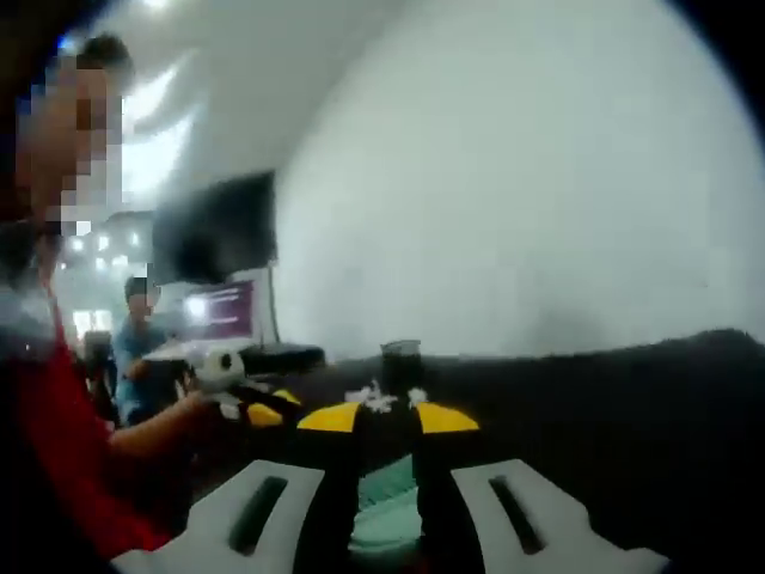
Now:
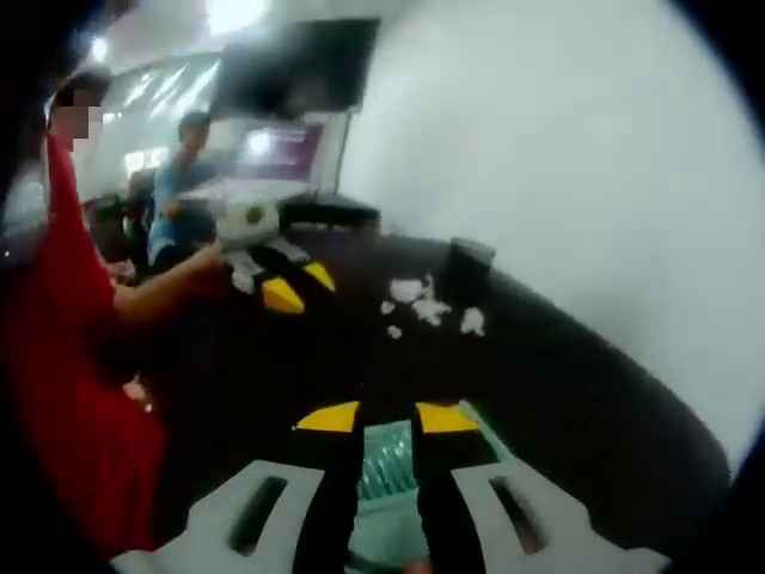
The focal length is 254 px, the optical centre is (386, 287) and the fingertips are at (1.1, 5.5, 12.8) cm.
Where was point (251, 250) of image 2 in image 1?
[229, 390]
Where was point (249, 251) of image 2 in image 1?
[227, 391]
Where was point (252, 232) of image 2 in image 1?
[226, 374]
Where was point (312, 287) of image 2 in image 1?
[284, 406]
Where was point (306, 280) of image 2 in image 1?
[279, 401]
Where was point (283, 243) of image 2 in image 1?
[252, 382]
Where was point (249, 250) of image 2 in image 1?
[227, 390]
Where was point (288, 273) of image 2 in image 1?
[263, 400]
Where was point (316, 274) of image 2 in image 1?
[285, 396]
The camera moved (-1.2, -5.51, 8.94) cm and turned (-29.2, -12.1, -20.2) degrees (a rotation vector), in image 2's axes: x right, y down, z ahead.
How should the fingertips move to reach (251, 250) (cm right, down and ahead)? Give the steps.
Same point in image 1: (229, 390)
Lens distortion: too large to triangulate
Depth ≈ 27.3 cm
Right of the camera ≈ -16.2 cm
Down from the camera ≈ -4.5 cm
From the fingertips = (right, down, depth) − fingertips = (-16.2, -4.5, 27.3) − (1.1, 5.5, 12.8) = (-17.3, -10.0, 14.5) cm
Would closing now pinch that exact spot? no
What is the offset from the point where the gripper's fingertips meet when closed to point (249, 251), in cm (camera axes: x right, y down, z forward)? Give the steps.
Same point in image 1: (227, 391)
Lens distortion: too large to triangulate
Depth ≈ 27.1 cm
Right of the camera ≈ -16.5 cm
Down from the camera ≈ -4.3 cm
From the fingertips = (right, down, depth) − fingertips = (-16.5, -4.3, 27.1) − (1.1, 5.5, 12.8) = (-17.6, -9.8, 14.3) cm
Would closing now pinch that exact spot? no
